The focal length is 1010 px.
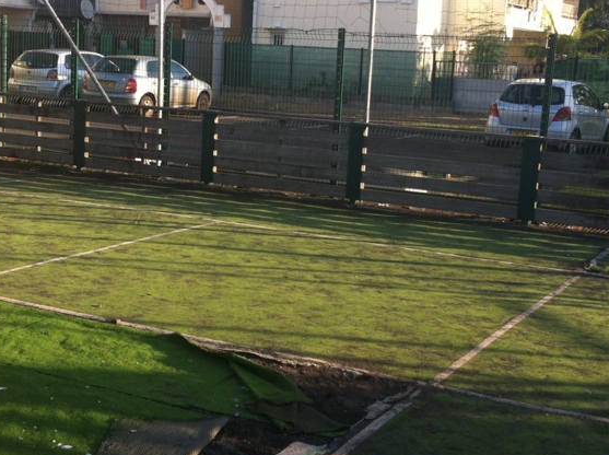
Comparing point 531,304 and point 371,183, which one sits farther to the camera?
point 371,183

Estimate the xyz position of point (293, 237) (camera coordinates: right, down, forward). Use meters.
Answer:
(-0.12, 0.11, 10.59)

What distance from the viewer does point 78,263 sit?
29.1 ft

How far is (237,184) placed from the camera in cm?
1367

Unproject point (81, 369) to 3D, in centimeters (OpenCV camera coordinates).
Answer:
(-130, 82, 589)

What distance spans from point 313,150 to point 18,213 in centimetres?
389

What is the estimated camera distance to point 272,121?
13.5 meters

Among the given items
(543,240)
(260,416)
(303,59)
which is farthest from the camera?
(303,59)

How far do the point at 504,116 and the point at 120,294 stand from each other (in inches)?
343

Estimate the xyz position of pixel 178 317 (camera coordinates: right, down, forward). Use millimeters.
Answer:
(-897, 643, 7212)

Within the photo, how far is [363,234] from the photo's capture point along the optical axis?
1104cm

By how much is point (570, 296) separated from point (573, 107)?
306 inches

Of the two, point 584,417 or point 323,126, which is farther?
point 323,126

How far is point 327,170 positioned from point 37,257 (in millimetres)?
4951

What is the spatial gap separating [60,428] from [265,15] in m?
32.6

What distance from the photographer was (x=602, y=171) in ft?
37.5

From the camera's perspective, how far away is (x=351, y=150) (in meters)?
12.7

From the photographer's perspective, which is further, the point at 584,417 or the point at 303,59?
the point at 303,59

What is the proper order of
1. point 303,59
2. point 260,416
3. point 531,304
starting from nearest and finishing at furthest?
1. point 260,416
2. point 531,304
3. point 303,59

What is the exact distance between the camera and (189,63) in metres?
17.9

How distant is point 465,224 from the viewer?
11902 mm

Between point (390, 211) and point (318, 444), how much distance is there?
7.57 meters

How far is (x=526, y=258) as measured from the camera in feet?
33.2
